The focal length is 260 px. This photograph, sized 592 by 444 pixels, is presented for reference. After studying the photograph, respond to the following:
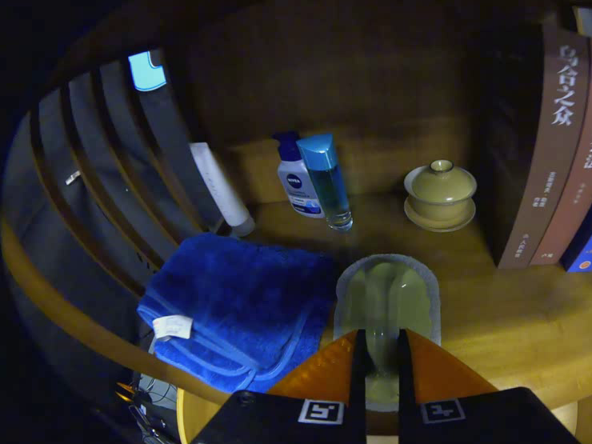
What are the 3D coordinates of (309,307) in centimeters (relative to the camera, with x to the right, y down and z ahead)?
(0.8, 8.6, 22.2)

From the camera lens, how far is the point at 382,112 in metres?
0.272

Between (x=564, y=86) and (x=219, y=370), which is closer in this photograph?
(x=564, y=86)

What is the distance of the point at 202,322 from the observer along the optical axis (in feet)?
0.694

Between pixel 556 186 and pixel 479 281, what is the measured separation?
132 mm

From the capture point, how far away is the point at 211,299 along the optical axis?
225mm

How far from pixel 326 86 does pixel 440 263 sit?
26.5cm

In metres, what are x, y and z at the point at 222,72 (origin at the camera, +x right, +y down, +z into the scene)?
(-0.120, -0.221, 0.287)

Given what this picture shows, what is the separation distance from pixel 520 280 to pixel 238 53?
0.445 metres

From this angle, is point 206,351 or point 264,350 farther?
point 206,351

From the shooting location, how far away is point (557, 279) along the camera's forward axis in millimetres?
156

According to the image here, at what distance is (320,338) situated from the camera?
216 millimetres

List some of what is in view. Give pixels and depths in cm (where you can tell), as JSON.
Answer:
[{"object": "lidded cup", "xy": [440, 194], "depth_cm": 23.2}, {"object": "pale green sponge", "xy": [387, 302]}, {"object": "folded blue towel", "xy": [234, 306], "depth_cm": 21.4}, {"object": "desk", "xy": [530, 322], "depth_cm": 14.4}]

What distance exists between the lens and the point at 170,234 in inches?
12.15

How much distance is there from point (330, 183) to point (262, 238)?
144 millimetres

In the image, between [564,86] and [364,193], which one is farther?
[364,193]

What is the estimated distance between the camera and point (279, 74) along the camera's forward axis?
0.273 metres

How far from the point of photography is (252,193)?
0.428 m
